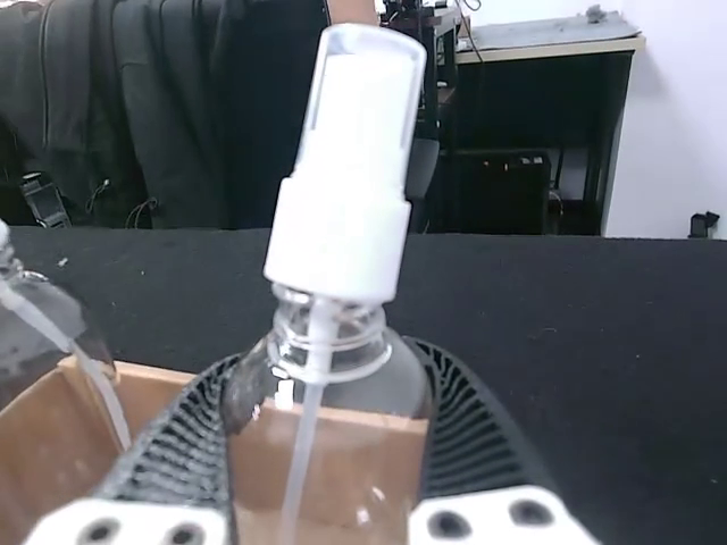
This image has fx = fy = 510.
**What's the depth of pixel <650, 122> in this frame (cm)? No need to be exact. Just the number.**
142

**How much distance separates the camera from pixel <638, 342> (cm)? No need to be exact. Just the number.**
23

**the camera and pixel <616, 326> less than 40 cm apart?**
Yes

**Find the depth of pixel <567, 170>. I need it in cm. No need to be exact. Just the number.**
161

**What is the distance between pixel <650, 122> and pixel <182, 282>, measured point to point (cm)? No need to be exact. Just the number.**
148

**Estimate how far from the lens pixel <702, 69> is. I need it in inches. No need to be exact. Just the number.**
52

